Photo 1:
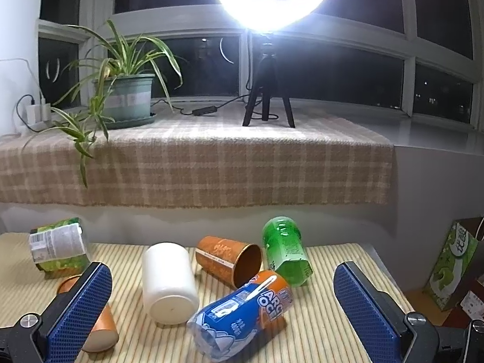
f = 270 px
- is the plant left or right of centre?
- Left.
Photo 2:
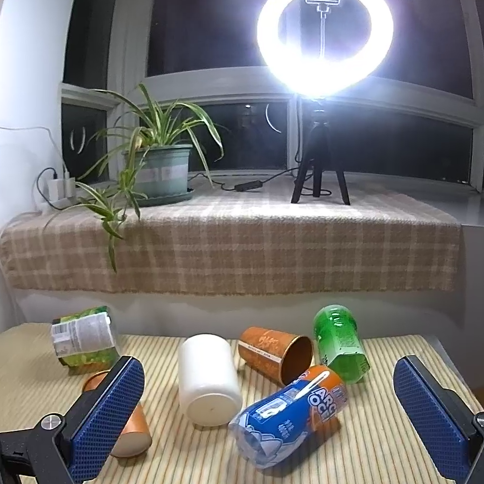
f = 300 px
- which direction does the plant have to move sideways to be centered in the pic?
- Right.
